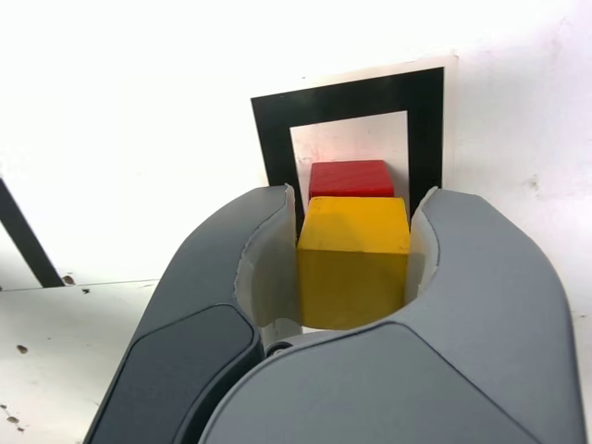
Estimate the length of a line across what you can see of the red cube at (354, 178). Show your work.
Real size ≈ 3.8 cm
Opposite edges: (310, 180), (391, 178)
Size in the image = sqrt((391 - 310)^2 + (180 - 178)^2) = 81 px
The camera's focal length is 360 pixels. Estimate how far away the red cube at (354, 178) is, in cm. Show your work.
Depth = focal length * real size / size in the image = 360 * 3.8 / 81 = 16.9 cm
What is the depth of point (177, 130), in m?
0.202
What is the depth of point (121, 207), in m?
0.230
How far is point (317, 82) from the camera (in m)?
0.183
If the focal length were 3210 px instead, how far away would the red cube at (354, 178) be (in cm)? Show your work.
Depth = focal length * real size / size in the image = 3210 * 3.8 / 81 = 150.6 cm
